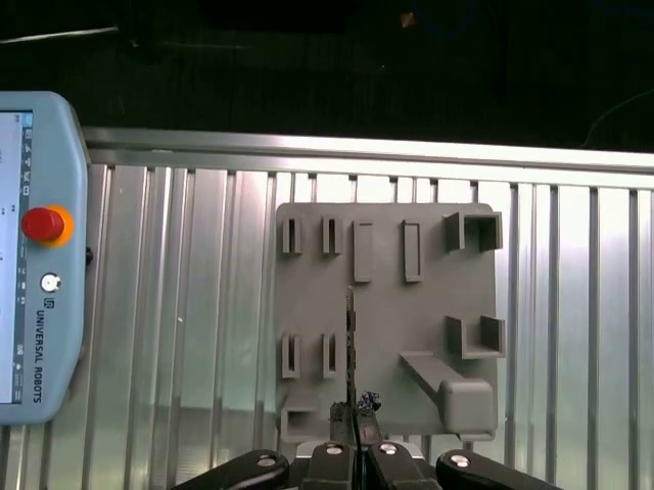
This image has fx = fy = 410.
The z-distance from the camera to the teach pendant @ (41, 256) is thirty-five centimetres.
Of the fixture plate @ (388, 307) and the spot at pixel (290, 103), the shallower in depth is the fixture plate @ (388, 307).
Relative to the camera, the spot at pixel (237, 36) sits at a depth of one hundred twenty centimetres.
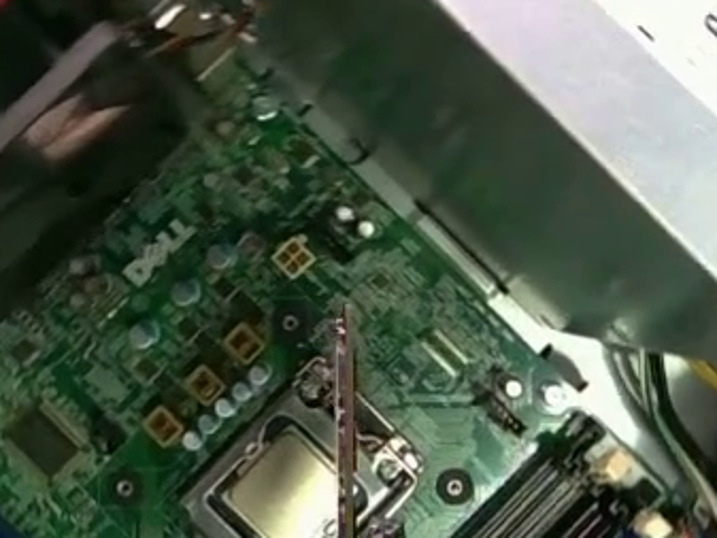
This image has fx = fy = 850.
The z-distance from the camera to the motherboard @ (107, 364) is twenty-seven centimetres.
Of the spot at pixel (392, 460) and the spot at pixel (615, 139), the shallower in depth is the spot at pixel (615, 139).
Relative to the camera, the spot at pixel (205, 101) sits at a depth of twenty-seven centimetres.
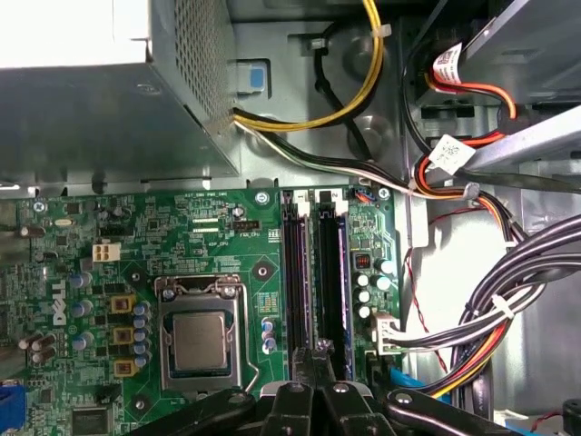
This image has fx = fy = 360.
The z-distance from the camera to the spot at pixel (320, 47) is twenty-three centimetres.
Of the spot at pixel (424, 91) and the spot at pixel (113, 91), the shallower in depth is the spot at pixel (113, 91).
Relative to the camera, the thin bluish strip @ (344, 272) sits at a depth of twenty centimetres.
